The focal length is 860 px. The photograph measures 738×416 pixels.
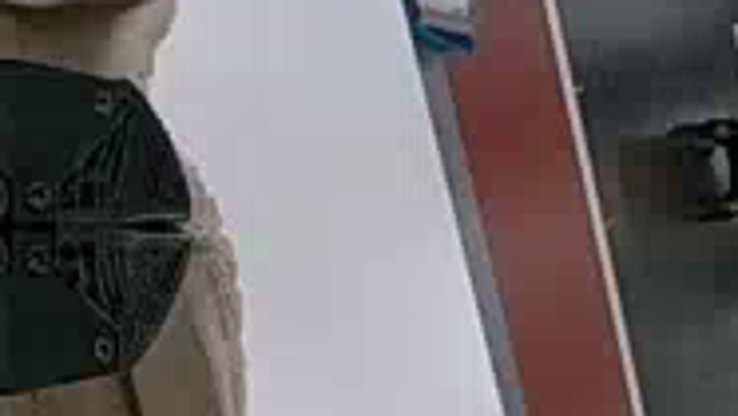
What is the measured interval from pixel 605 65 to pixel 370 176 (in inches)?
126.84

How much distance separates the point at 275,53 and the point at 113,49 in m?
0.120

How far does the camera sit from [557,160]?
113.96 inches

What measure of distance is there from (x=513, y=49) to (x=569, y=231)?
0.647m

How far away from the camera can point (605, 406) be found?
9.514ft

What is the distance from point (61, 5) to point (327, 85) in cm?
17.8

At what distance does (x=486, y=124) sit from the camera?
2484 millimetres

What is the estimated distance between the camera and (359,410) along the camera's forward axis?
463 mm

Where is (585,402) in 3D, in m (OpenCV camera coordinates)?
(0.716, 0.640, 2.748)

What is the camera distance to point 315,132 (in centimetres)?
46.9

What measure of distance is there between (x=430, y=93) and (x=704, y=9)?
12.758 ft

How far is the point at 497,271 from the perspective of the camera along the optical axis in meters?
2.376

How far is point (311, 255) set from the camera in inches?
17.82

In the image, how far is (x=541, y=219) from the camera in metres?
2.707

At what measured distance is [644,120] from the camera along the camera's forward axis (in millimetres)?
3870

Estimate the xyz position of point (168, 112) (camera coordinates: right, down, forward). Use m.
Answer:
(-0.085, -0.041, 0.390)

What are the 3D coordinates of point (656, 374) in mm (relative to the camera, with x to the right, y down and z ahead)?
(1199, 693, 3435)

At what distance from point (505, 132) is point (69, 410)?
234.2cm
